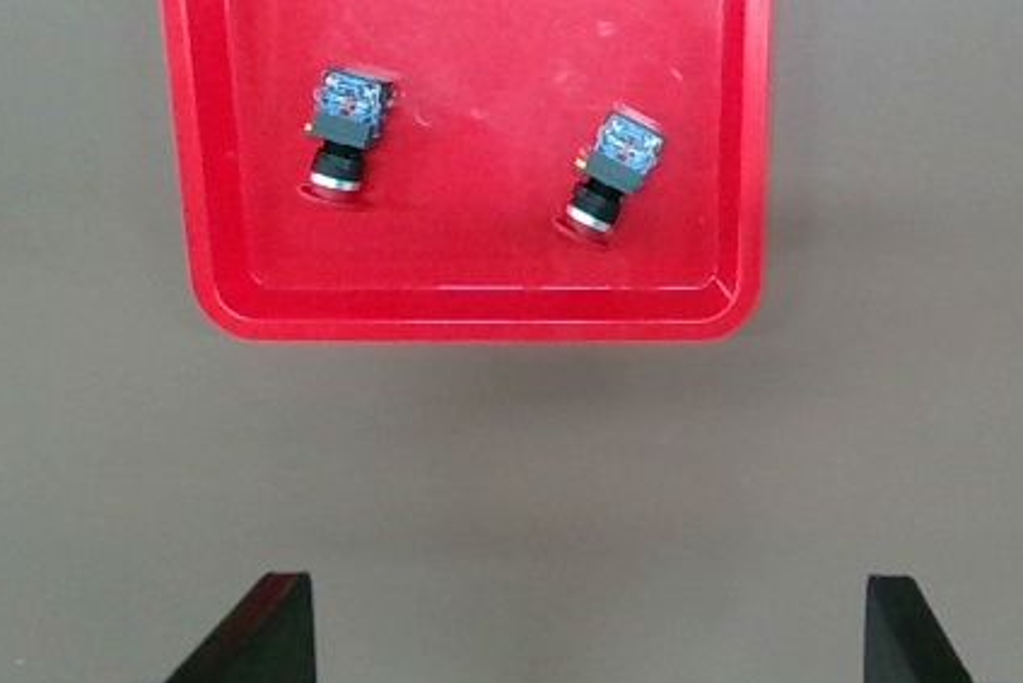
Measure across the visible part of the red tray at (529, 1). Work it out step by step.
True span ≈ 33.1 cm
Edges: (172, 103), (766, 103)
Apparent span = 766 - 172 = 594 px
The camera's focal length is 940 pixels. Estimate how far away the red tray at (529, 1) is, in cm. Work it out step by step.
Distance = focal length · true span / apparent span = 940 · 33.1 / 594 = 52.4 cm
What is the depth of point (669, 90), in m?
0.550
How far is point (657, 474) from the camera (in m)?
0.608
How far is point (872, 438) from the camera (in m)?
0.606
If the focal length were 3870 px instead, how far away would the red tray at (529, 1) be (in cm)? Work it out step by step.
Distance = focal length · true span / apparent span = 3870 · 33.1 / 594 = 215.7 cm
